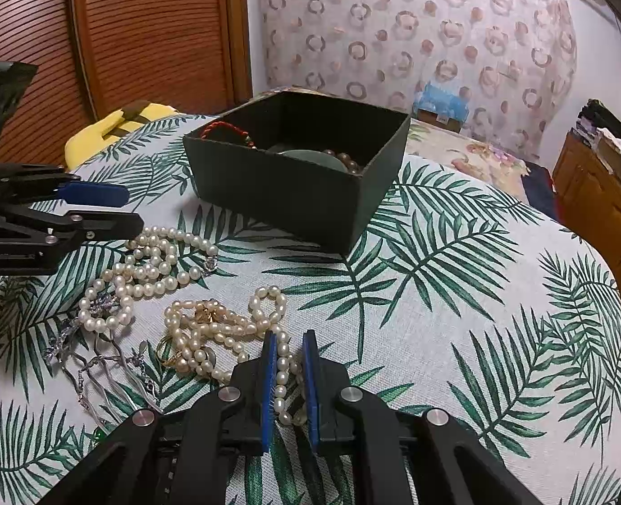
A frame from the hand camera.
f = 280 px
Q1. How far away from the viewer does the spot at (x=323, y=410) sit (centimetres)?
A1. Approximately 7 cm.

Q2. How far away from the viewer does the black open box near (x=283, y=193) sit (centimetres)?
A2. Approximately 16 cm.

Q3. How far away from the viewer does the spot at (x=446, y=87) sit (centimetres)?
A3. Approximately 151 cm.

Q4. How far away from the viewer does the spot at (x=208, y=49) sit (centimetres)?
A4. Approximately 94 cm.

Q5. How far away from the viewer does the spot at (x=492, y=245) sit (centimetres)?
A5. Approximately 18 cm.

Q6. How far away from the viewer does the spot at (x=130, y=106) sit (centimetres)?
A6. Approximately 55 cm.

